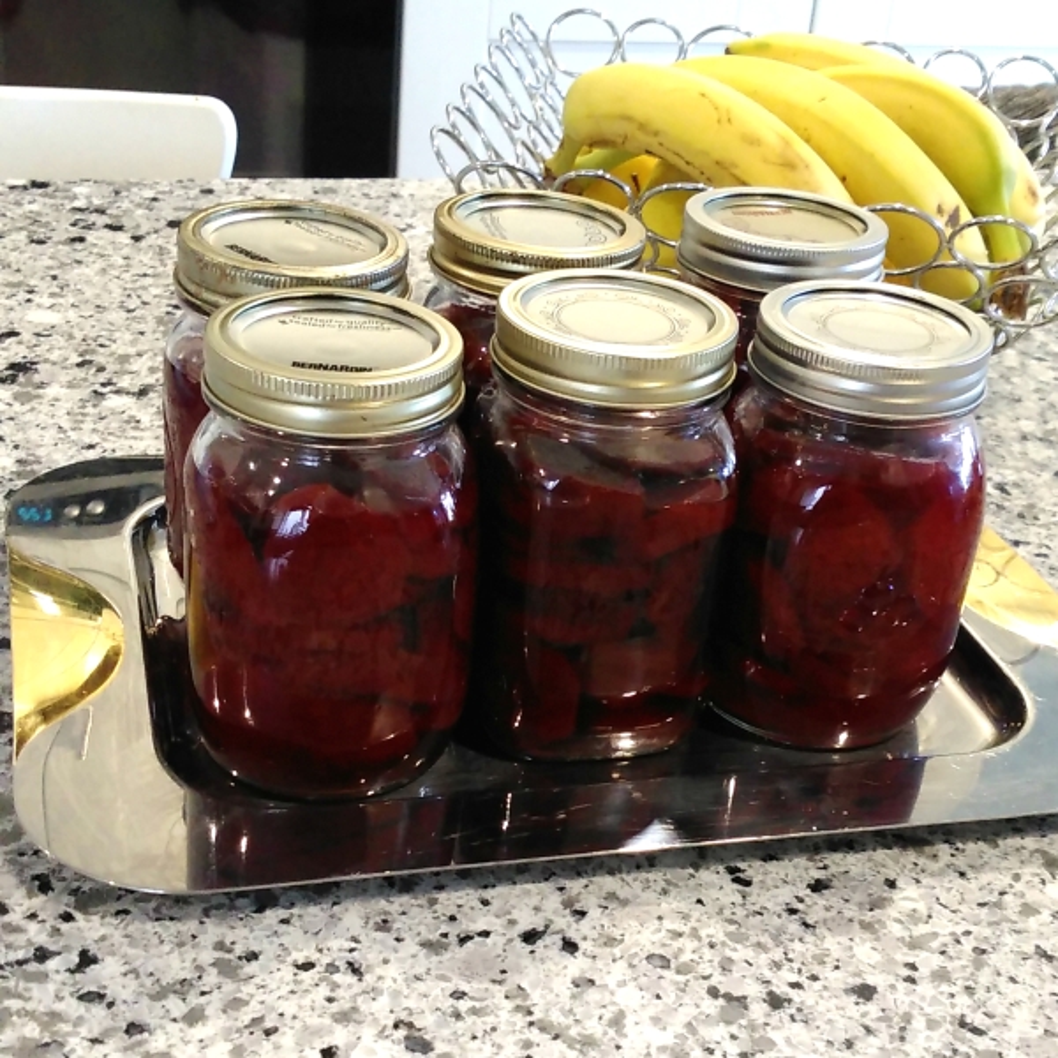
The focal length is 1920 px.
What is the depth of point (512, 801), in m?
0.541
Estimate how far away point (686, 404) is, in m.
0.516
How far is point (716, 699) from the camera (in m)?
0.581
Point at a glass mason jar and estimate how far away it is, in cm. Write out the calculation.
Position in the image: (328, 542)
Edge pixels: (325, 796), (332, 291)
Size in pixels = sqrt((332 - 325)^2 + (796 - 291)^2) = 505 px
Actual size: about 13.5 cm
Depth = focal length * actual size / size in pixels = 1920 * 13.5 / 505 = 51.3 cm
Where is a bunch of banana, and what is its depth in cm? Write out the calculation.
Position in the image: (817, 140)
Edge pixels: (570, 87), (1039, 189)
Size in pixels = sqrt((1039 - 570)^2 + (189 - 87)^2) = 480 px
Actual size: about 19.7 cm
Depth = focal length * actual size / size in pixels = 1920 * 19.7 / 480 = 78.8 cm
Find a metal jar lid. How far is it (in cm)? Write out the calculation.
Position in the image: (334, 364)
Edge pixels: (205, 355), (461, 372)
Size in pixels = sqrt((461 - 205)^2 + (372 - 355)^2) = 257 px
Actual size: about 6.7 cm
Depth = focal length * actual size / size in pixels = 1920 * 6.7 / 257 = 50.1 cm
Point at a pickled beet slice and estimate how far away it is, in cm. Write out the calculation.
Position in the image: (843, 566)
Edge pixels: (841, 485), (845, 635)
Size in pixels = sqrt((845 - 841)^2 + (635 - 485)^2) = 150 px
Actual size: about 4.3 cm
Depth = focal length * actual size / size in pixels = 1920 * 4.3 / 150 = 55.0 cm
